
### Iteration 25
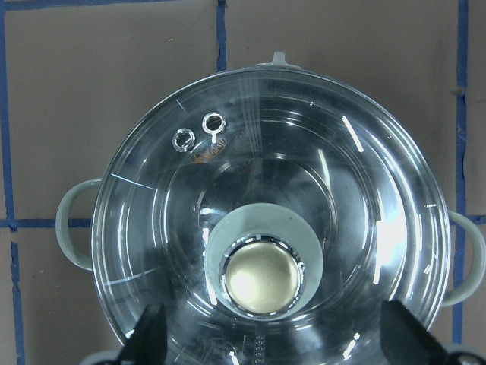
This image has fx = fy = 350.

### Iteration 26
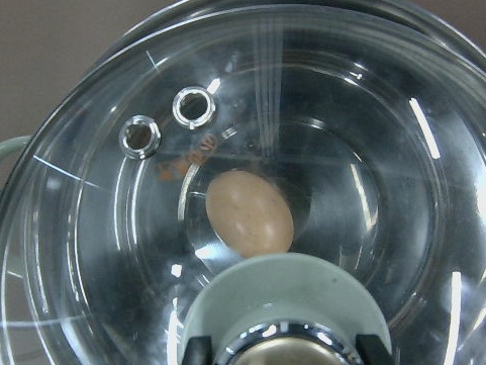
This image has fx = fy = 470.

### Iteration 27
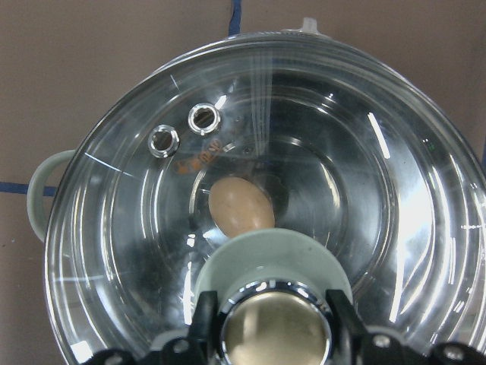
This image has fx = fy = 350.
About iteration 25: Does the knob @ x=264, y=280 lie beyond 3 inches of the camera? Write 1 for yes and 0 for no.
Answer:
1
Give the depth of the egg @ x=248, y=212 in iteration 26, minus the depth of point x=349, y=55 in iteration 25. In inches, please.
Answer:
-3.6 inches
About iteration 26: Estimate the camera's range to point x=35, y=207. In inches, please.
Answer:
8.0 inches
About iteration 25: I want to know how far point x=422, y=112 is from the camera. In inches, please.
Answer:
14.0 inches
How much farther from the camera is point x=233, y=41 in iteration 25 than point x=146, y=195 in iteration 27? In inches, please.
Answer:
4.7 inches
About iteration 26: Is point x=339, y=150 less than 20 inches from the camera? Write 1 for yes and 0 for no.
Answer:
1
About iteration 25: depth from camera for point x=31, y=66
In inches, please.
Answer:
15.1 inches
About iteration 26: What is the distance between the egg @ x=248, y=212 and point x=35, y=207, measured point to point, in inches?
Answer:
4.4 inches
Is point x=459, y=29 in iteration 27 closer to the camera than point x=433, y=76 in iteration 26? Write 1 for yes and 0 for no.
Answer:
0
